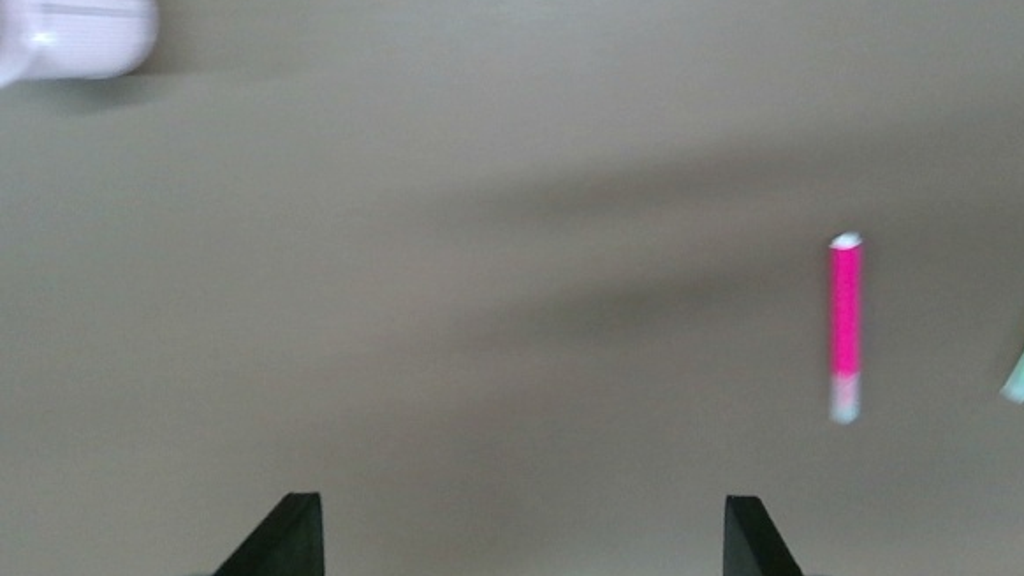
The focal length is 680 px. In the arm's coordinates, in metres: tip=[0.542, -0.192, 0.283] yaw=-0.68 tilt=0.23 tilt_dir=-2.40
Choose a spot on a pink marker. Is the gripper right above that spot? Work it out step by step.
Pink marker: pixel (847, 249)
Going straight down, the gripper lands at: (566, 212)
Gap right in the picture ≈ 0.180 m
Gap up in the picture ≈ -0.027 m
Picture right, in the arm's axes = (cos(yaw), sin(yaw)) = (cos(-0.68), sin(-0.68)) = (0.778, -0.629)
Picture up, in the arm's axes = (-sin(yaw), cos(yaw)) = (0.629, 0.778)
Move = gap right · picture right + gap up · picture up = 0.180 · (0.778, -0.629) + (-0.027) · (0.629, 0.778) = (0.123, -0.134) m
Goal = tip + move = (0.542, -0.192) + (0.123, -0.134) = (0.665, -0.326) m
Length of the move = √(0.123² + (-0.134)²) = 0.182 m
Lined up (within 0.02 m)? 0.182 ≥ 0.02, so no
